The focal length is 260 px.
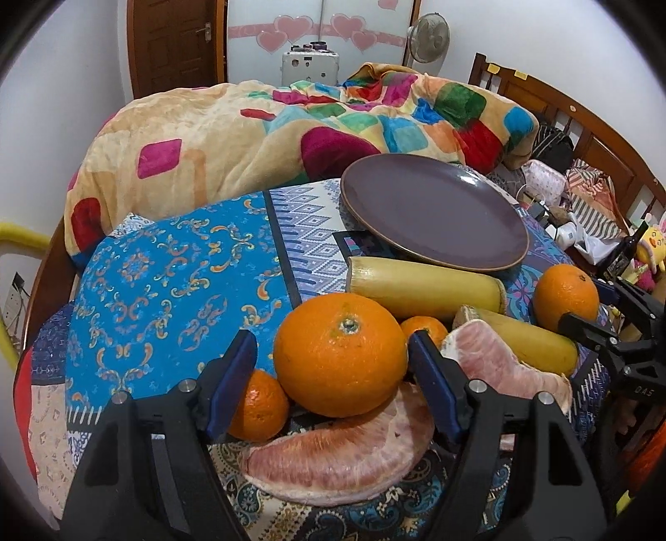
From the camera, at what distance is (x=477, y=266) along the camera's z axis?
6.66 inches

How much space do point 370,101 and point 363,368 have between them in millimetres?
1008

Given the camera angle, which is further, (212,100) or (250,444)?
(212,100)

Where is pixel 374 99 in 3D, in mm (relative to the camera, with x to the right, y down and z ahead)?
(158, -653, 824)

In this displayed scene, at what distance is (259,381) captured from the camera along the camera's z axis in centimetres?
10.6

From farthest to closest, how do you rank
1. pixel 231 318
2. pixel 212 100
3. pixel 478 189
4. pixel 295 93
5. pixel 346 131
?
pixel 295 93, pixel 212 100, pixel 346 131, pixel 478 189, pixel 231 318

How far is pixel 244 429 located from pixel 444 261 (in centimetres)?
16.7

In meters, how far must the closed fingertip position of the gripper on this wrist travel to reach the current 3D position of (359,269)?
0.041

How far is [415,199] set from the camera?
0.247 metres

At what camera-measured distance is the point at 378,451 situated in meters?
0.091

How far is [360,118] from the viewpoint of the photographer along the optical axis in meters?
0.496

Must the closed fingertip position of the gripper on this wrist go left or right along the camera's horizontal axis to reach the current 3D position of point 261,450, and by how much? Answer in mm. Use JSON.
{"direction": "left", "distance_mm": 34}

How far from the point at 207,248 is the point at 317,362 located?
5.77 inches

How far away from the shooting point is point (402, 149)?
494mm

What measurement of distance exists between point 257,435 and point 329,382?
4.7 centimetres

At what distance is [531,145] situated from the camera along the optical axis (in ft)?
1.804

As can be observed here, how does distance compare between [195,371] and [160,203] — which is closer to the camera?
[195,371]

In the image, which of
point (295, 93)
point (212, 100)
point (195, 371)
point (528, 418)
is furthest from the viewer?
point (295, 93)

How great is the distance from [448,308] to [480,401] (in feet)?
0.280

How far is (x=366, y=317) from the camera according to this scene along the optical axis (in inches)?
4.28

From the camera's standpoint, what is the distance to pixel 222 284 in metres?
0.170

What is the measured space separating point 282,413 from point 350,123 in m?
0.547

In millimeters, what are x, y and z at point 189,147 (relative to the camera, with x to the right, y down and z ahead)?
(-258, -216, 367)

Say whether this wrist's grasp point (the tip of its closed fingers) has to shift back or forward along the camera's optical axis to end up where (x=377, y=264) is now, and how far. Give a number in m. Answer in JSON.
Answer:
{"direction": "forward", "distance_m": 0.019}

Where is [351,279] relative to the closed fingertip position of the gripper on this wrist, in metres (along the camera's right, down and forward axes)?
(0.010, -0.028, 0.014)

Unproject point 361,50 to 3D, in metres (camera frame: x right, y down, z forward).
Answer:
(0.213, -1.705, 1.458)

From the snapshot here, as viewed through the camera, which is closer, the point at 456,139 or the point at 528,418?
the point at 528,418
